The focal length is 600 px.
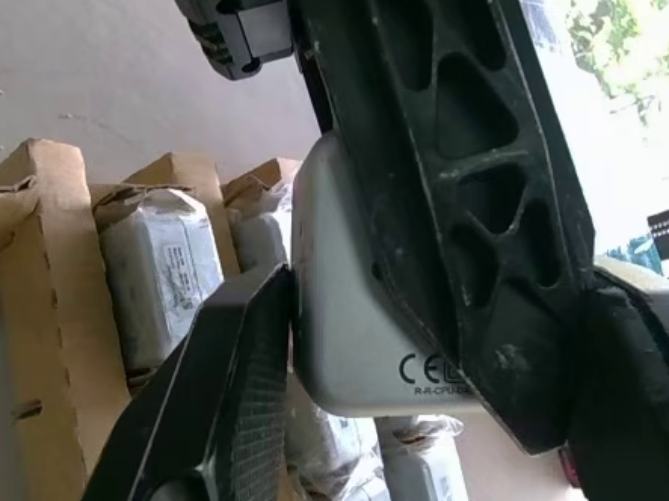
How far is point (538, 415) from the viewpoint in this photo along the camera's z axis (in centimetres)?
7.9

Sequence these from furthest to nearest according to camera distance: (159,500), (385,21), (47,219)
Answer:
(47,219), (385,21), (159,500)

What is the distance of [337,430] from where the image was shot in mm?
191

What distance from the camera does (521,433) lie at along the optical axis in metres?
0.079

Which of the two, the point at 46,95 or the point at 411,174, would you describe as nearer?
the point at 411,174

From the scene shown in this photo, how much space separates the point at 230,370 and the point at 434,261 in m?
0.029

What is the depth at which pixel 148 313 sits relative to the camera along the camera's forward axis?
15.9 centimetres

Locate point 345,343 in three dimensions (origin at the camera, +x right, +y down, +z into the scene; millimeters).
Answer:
(2, 14, 90)

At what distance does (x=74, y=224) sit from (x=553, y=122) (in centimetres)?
12.8

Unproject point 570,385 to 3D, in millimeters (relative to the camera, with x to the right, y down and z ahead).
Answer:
(32, 18, 80)

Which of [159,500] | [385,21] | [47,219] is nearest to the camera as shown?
[159,500]

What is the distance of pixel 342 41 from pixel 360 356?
0.046 metres

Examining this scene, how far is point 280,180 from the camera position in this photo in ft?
0.667

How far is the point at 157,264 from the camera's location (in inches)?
6.28

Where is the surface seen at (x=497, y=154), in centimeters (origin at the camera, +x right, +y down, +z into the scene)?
(2.1, -1.3, 7.6)

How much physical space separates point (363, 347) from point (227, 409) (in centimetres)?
2.9

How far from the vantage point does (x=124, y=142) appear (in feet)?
0.719

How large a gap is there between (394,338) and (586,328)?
1.08 inches

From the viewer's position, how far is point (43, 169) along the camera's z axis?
0.504 ft

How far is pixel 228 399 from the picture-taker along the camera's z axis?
0.067 metres

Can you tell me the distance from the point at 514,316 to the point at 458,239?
1.3cm

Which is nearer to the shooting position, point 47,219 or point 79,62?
point 47,219

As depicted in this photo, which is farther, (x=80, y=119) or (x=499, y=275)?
(x=80, y=119)
